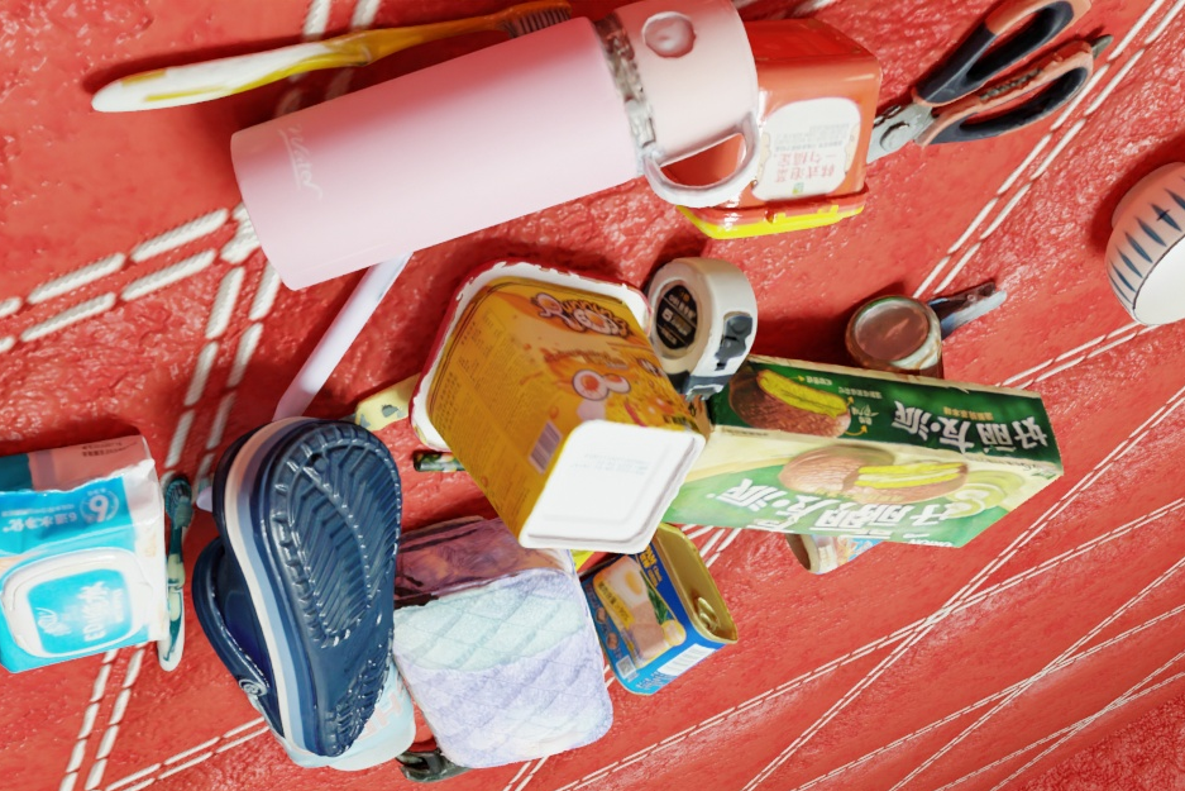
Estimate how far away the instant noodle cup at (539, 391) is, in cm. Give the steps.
Edge pixels: (410, 421), (696, 421)
Real size: about 14.2 cm
Size in the image = 696 - 410 = 286 px
Focal length: about 1160 px
Depth = focal length * real size / size in the image = 1160 * 14.2 / 286 = 57.6 cm
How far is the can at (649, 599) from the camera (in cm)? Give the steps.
Edge pixels: (620, 555), (691, 668)
Real size: about 9.8 cm
Size in the image = sqrt((691 - 620)^2 + (668 - 555)^2) = 133 px
Depth = focal length * real size / size in the image = 1160 * 9.8 / 133 = 85.5 cm
